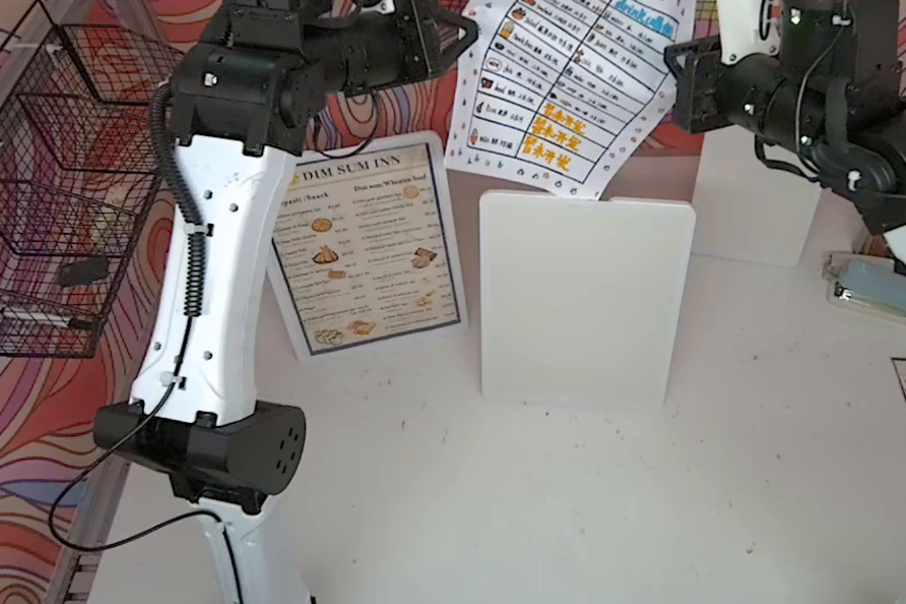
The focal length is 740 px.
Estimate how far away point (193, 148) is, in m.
0.47
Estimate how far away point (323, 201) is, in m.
0.85
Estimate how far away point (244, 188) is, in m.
0.47
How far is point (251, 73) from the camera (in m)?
0.47
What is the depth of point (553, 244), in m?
0.79
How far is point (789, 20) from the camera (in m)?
0.48
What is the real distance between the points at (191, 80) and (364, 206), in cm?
40.2
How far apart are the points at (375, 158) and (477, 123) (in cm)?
18.3
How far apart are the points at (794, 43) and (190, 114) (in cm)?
38.9
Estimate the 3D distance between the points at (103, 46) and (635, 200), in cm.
70.3
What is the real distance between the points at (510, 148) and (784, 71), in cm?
31.4
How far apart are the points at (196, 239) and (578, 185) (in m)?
0.41
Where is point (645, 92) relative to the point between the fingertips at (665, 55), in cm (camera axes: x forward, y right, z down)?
0.3, -1.8, 3.2
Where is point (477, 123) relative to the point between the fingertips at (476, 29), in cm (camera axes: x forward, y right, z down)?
3.5, -0.2, 8.0
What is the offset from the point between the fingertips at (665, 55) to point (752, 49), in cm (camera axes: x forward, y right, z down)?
-8.9, 5.1, 1.6
